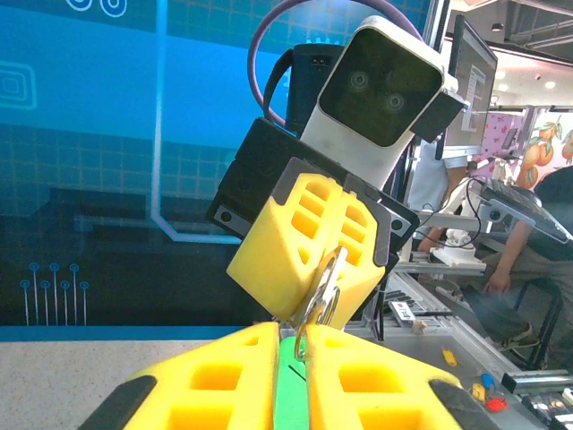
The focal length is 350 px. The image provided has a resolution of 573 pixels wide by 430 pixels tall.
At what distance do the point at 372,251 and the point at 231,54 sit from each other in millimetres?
622

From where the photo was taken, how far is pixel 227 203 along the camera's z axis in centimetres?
18.8

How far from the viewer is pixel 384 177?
0.609 feet

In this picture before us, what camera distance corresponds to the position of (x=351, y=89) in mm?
150

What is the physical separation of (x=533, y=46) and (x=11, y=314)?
5876 millimetres

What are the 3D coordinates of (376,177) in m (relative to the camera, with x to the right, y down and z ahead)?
(0.047, -0.019, 0.184)

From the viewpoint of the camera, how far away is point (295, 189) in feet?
0.443

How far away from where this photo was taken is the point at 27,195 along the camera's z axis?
2.150ft

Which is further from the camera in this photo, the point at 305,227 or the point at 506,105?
the point at 506,105

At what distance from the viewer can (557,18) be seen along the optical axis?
4.402 meters

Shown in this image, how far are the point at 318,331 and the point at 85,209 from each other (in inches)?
28.52

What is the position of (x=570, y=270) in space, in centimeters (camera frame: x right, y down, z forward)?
(146.9, 28.7, 178.1)

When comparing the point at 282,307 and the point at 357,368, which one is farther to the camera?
the point at 282,307

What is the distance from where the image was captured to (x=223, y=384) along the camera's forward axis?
7.3cm

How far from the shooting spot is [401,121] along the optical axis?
15.3 cm

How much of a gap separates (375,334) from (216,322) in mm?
382

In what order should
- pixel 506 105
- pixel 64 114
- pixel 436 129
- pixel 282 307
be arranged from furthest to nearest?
pixel 506 105
pixel 64 114
pixel 436 129
pixel 282 307
